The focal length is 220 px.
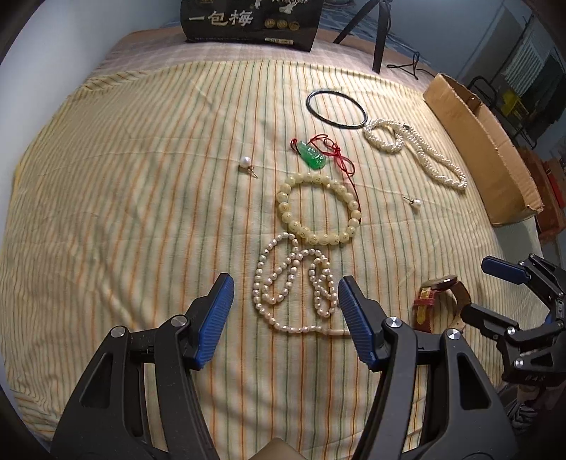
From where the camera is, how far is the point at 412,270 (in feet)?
0.489

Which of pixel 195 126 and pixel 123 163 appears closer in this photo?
pixel 123 163

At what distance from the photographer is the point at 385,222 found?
6.37 inches

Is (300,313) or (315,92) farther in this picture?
(315,92)

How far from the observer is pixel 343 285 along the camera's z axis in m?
0.108

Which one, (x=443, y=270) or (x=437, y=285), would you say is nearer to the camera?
(x=437, y=285)

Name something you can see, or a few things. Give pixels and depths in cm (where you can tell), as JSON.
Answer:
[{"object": "cream bead bracelet", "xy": [318, 209]}, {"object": "black bangle", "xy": [336, 108]}, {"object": "thick twisted pearl necklace", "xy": [422, 157]}, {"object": "striped cloth", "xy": [124, 212], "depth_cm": 12.9}, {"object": "thin pearl necklace", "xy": [290, 277]}]

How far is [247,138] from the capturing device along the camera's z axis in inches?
6.80

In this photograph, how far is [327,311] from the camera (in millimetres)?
130

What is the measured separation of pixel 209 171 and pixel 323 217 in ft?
0.299

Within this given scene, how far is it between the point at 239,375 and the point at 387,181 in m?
0.190

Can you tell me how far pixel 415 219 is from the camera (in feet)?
0.548

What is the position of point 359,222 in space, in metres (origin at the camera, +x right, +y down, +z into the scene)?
(0.057, -0.001, 0.159)

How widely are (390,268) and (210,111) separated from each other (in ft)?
0.682

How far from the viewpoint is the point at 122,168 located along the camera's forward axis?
142mm

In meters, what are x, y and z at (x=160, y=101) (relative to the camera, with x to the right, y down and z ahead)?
(-0.131, -0.130, 0.179)

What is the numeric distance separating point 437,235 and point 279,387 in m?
0.180

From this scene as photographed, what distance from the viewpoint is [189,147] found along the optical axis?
0.524 ft
